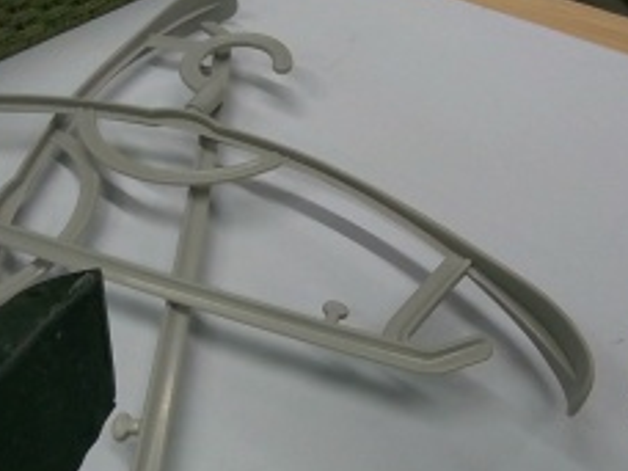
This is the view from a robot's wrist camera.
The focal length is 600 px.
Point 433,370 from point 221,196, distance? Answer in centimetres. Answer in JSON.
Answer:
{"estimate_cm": 14.5}
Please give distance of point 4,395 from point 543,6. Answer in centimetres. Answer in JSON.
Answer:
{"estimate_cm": 50.4}
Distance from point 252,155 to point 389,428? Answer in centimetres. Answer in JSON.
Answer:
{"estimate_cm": 17.1}
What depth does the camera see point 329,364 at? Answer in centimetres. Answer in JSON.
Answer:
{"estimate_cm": 23.6}
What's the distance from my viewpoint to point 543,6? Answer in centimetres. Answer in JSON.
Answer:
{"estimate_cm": 47.5}
